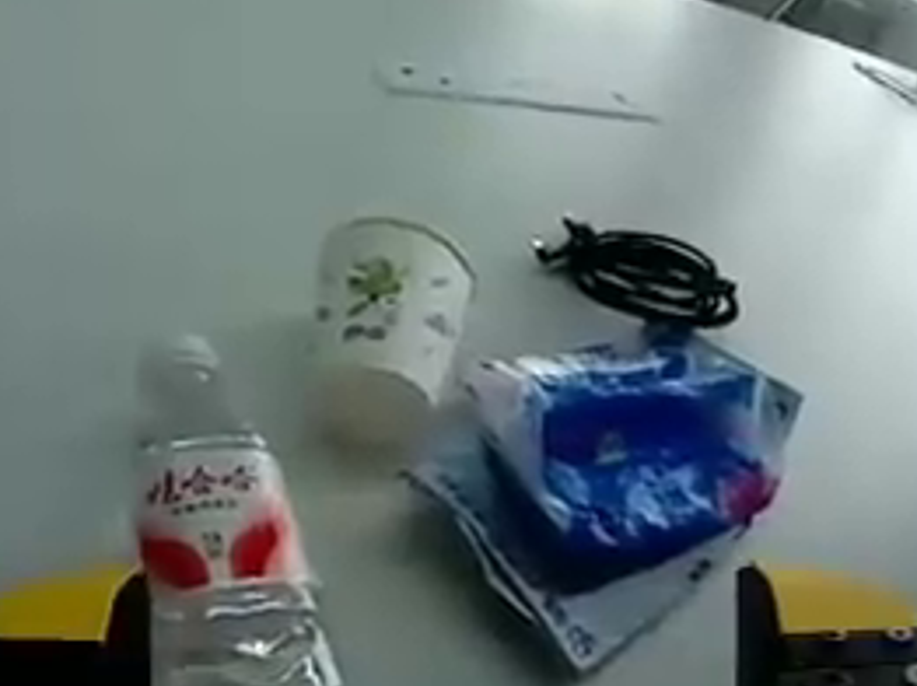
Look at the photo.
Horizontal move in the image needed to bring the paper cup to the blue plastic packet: right.
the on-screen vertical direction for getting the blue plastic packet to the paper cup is up
